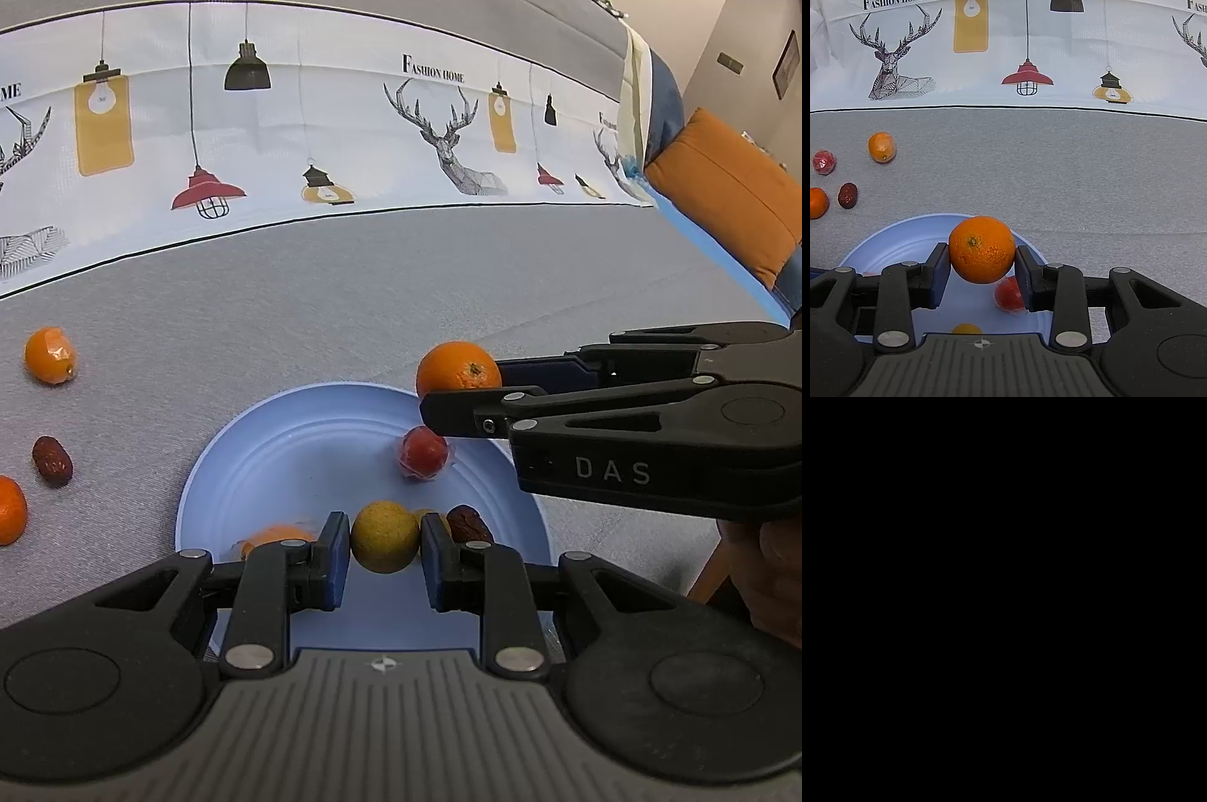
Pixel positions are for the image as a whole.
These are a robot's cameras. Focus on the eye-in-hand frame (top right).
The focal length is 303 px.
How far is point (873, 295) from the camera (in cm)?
8.7
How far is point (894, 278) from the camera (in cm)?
9.0
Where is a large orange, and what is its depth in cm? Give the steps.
Position in the image: (981, 249)
Edge pixels: (979, 216), (986, 284)
Span in the image = sqrt((986 - 979)^2 + (284 - 216)^2) = 68 px
Real span: about 3.4 cm
Distance from the camera = focal length * real span / span in the image = 303 * 3.4 / 68 = 15.2 cm
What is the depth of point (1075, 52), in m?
0.452
